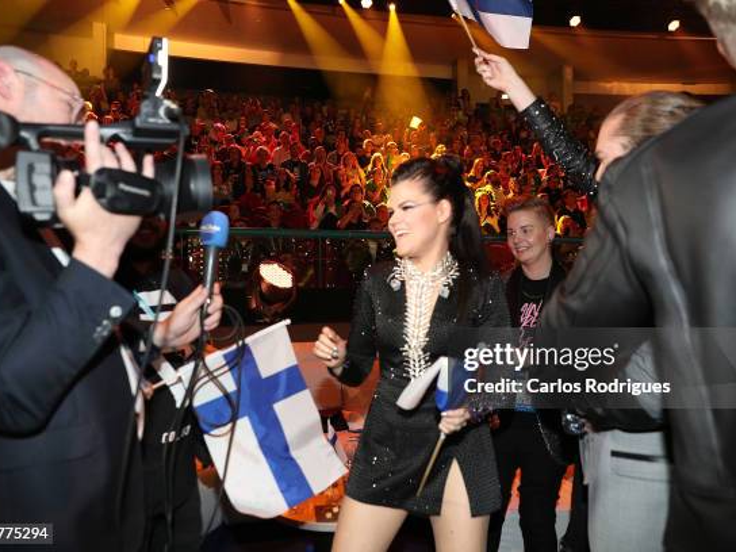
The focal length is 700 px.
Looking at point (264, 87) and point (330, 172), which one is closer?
point (330, 172)

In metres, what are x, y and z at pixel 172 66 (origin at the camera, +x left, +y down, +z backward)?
(4.18, -4.47, -15.03)

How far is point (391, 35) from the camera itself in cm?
1701

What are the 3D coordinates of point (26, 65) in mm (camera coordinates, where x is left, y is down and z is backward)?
(828, -510, -1709)

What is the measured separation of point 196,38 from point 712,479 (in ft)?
53.7

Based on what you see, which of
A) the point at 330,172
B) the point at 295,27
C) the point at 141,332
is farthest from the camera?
the point at 295,27

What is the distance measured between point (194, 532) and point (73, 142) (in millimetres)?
1638

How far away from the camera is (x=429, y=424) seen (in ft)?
8.37

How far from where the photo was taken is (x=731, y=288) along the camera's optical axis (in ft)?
3.59

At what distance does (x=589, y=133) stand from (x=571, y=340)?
14.6m

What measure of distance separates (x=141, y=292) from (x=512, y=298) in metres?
1.94

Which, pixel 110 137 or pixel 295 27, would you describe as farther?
pixel 295 27

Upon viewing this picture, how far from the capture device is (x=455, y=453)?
2554 millimetres

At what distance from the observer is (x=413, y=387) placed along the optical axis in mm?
2380

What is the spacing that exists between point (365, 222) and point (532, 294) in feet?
18.1

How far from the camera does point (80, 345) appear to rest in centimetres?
142

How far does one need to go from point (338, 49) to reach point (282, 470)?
15668mm

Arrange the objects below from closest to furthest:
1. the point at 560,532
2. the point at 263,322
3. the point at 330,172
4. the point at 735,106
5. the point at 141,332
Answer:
the point at 735,106 → the point at 141,332 → the point at 560,532 → the point at 263,322 → the point at 330,172

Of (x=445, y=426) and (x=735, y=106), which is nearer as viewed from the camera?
(x=735, y=106)

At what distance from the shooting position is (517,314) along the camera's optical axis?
3605 mm

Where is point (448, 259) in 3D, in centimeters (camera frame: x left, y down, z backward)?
(-32, -7, -280)

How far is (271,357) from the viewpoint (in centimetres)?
270

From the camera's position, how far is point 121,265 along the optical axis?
8.31 ft
